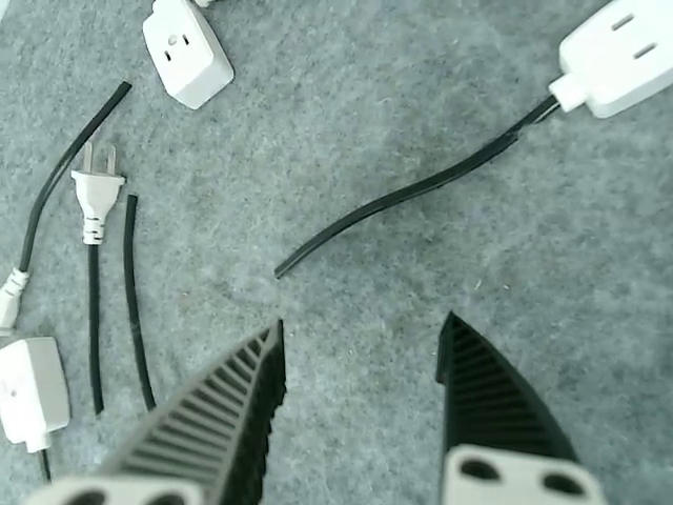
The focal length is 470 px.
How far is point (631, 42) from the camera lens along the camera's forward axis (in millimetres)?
149

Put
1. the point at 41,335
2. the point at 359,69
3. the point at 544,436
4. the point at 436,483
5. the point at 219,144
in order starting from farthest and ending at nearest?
the point at 41,335 > the point at 219,144 > the point at 359,69 > the point at 436,483 > the point at 544,436

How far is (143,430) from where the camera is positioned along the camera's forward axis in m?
0.086

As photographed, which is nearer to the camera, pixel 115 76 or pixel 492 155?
pixel 492 155

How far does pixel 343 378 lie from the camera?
19.5cm

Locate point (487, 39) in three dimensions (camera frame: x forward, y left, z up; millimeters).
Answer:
(189, -61, 85)

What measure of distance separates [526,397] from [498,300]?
0.088 metres

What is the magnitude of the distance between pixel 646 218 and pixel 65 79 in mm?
316

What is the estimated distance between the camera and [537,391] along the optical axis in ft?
0.544

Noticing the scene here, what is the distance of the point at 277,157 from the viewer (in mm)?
223

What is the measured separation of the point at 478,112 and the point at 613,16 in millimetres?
52

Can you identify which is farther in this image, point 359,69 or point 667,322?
point 359,69

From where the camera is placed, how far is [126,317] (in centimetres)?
24.8

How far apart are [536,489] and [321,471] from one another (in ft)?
0.464

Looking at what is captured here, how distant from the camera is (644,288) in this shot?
0.157 metres

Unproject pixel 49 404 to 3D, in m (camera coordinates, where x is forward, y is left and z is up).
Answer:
(0.247, 0.148, -0.078)

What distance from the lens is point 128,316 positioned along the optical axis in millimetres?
247

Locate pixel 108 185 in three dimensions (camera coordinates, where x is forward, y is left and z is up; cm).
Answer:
(25.3, 12.0, 3.6)

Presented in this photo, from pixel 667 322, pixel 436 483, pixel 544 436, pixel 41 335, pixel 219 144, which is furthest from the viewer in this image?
pixel 41 335

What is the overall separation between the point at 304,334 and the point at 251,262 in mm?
43

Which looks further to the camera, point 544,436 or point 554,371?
point 554,371

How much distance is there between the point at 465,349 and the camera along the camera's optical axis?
108 millimetres

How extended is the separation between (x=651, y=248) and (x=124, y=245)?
234 mm
